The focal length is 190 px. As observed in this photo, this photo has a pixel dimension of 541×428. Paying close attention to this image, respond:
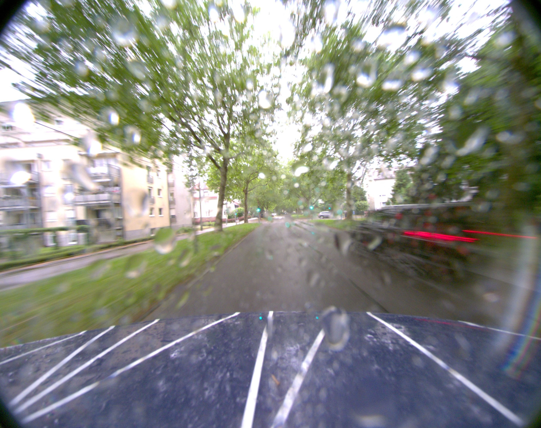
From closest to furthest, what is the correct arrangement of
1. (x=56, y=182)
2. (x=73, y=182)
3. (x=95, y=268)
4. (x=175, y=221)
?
(x=95, y=268) < (x=73, y=182) < (x=56, y=182) < (x=175, y=221)

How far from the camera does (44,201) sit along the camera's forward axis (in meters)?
20.6

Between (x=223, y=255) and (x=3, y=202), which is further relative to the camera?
(x=3, y=202)

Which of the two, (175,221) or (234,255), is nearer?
(234,255)

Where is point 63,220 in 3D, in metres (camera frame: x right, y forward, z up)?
(-22.56, 20.57, -0.43)

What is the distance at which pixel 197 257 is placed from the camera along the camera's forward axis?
693 centimetres

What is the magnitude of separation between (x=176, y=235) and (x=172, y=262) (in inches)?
624

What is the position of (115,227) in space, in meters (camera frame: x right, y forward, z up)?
(-15.93, 19.37, -1.20)

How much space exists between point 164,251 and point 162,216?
20.5 m

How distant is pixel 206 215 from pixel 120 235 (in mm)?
33648

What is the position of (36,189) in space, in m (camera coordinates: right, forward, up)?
(-28.47, 23.01, 3.25)

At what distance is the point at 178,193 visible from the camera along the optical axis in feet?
97.1

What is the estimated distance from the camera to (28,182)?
1959cm

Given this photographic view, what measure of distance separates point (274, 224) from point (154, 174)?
18.3 meters

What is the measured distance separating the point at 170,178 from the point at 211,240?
21.6m

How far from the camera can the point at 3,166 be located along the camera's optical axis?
20.6m

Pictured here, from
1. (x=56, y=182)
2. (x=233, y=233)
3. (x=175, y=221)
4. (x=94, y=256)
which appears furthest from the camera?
(x=175, y=221)

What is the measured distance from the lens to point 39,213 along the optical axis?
21.1m

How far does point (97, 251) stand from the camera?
11.9 meters

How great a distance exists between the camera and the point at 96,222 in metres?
19.0

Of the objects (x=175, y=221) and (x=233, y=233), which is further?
(x=175, y=221)

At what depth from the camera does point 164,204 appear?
27.7 meters

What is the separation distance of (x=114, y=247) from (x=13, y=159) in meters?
20.6
